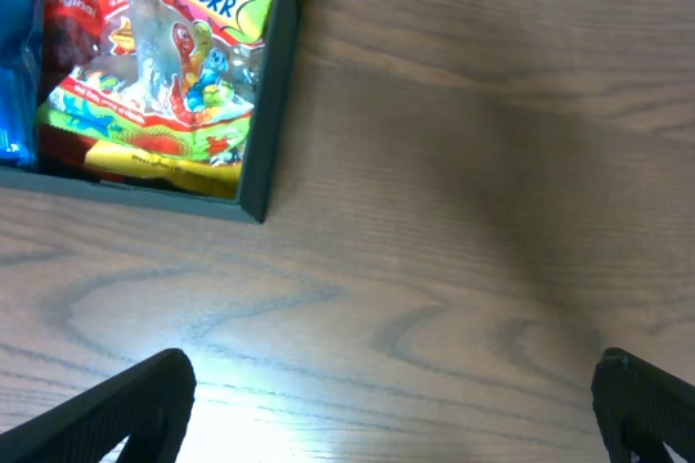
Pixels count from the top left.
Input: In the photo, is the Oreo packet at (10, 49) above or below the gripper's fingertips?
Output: In the photo, the Oreo packet at (10, 49) is above the gripper's fingertips.
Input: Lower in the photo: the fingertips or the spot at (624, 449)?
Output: In the photo, the spot at (624, 449) appears lower than the fingertips.
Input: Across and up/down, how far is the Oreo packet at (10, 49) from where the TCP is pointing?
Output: The planar move that aligns the end effector with the Oreo packet at (10, 49) is 0.214 m left and 0.067 m up.
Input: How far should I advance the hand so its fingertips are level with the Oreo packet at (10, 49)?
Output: In the gripper's forward direction, the gap from the tips to the Oreo packet at (10, 49) measures 0.181 m.
